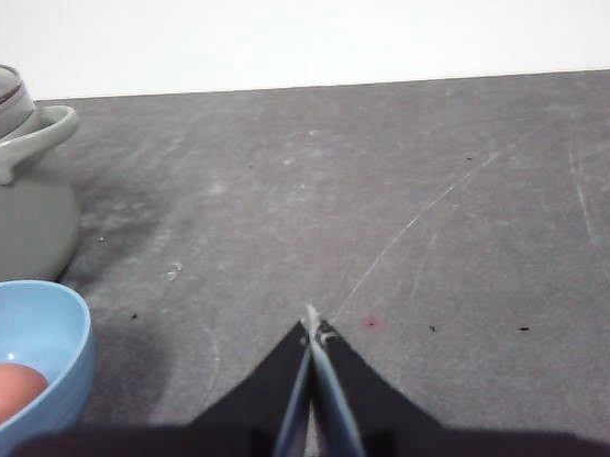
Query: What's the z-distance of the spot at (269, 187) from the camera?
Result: Somewhere near 19.0 in.
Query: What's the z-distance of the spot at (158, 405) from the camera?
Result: Somewhere near 10.7 in.
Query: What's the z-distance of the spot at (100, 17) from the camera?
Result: Somewhere near 29.4 in.
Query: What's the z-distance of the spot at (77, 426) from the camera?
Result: Somewhere near 9.7 in.
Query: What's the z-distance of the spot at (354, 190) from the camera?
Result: Somewhere near 18.2 in.
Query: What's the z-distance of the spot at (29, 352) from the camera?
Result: Somewhere near 11.4 in.
